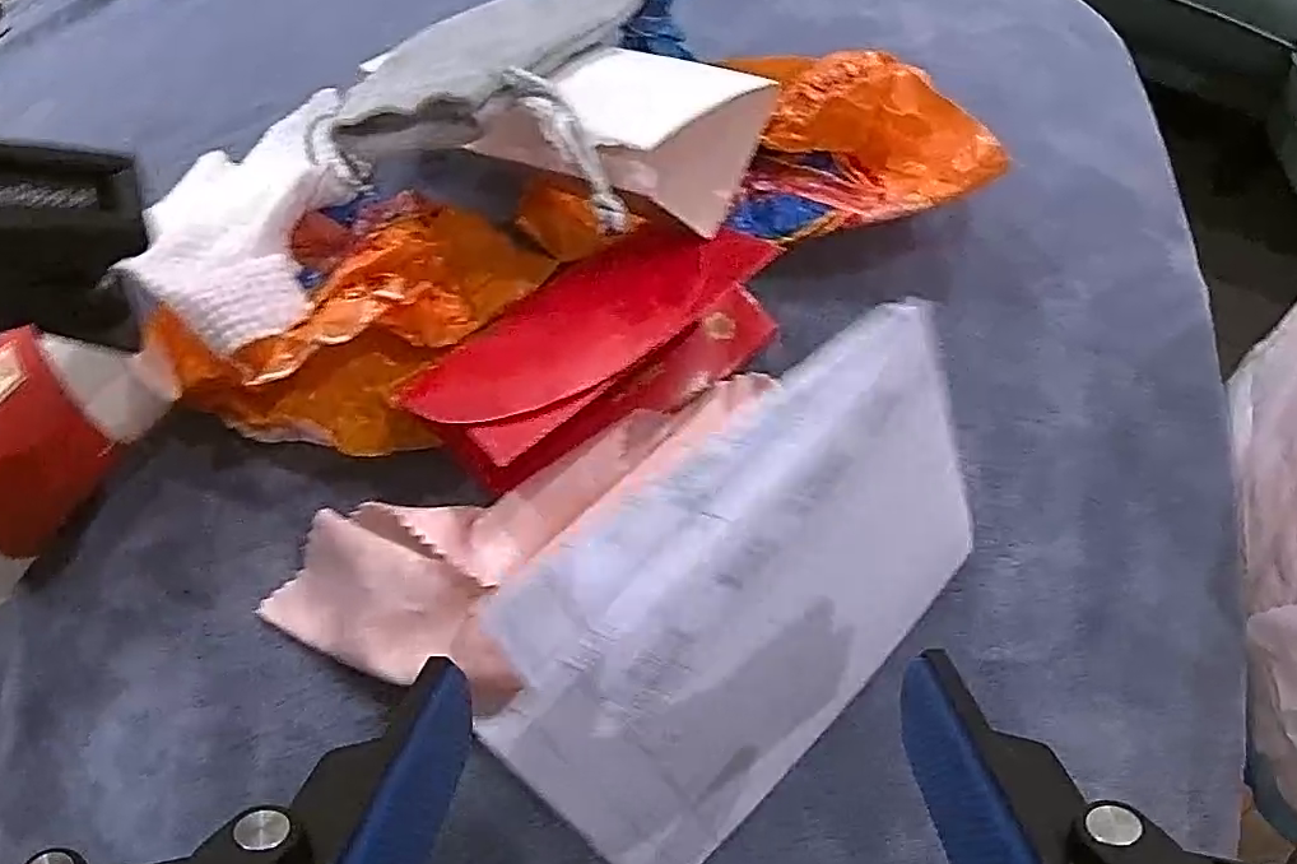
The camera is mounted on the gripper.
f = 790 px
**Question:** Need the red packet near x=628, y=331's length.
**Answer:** 3.5 inches

